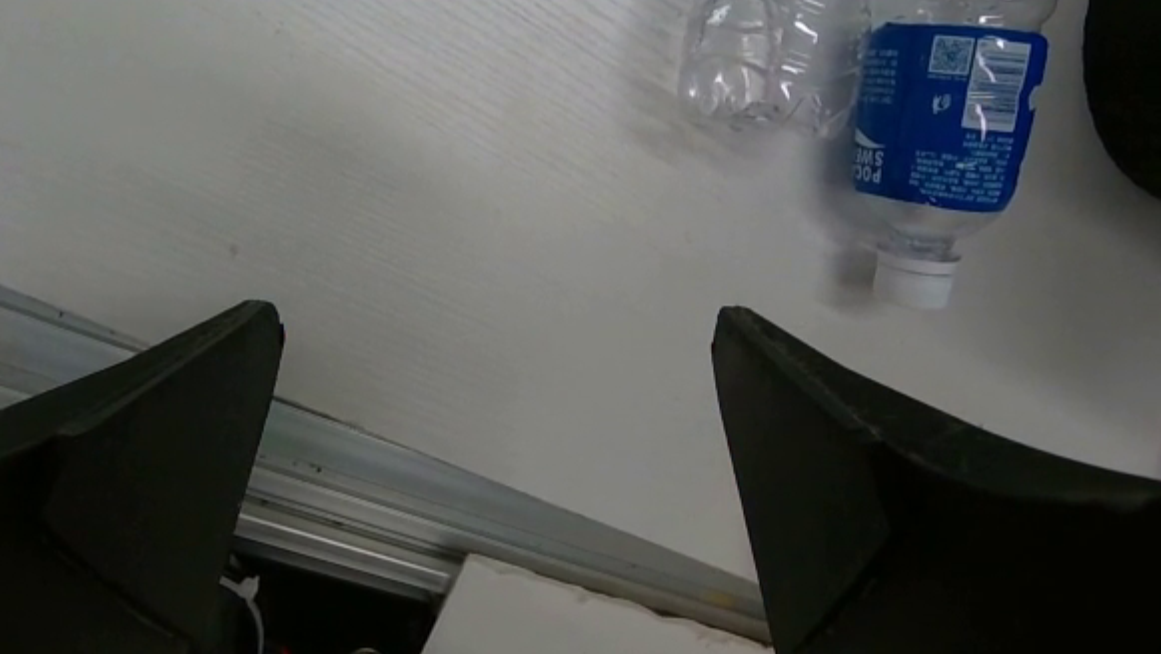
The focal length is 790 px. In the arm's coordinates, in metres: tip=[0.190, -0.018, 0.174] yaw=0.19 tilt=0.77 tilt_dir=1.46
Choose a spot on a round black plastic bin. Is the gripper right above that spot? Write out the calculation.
Round black plastic bin: at (1144, 27)
Going straight down, the gripper lands at: (394, 211)
Error right in the picture ≈ 0.323 m
Error up in the picture ≈ 0.075 m
Picture right, in the arm's axes = (cos(yaw), sin(yaw)) = (cos(0.19), sin(0.19)) = (0.982, 0.189)
Picture up, in the arm's axes = (-sin(yaw), cos(yaw)) = (-0.189, 0.982)
Move = error right × picture right + error up × picture up = 0.323 × (0.982, 0.189) + 0.075 × (-0.189, 0.982) = (0.303, 0.135) m
New position = tip + move = (0.190, -0.018) + (0.303, 0.135) = (0.493, 0.117) m
Distance to move = √(0.303² + 0.135²) = 0.332 m
Lined up (within 0.02 m)? 0.332 ≥ 0.02, so no
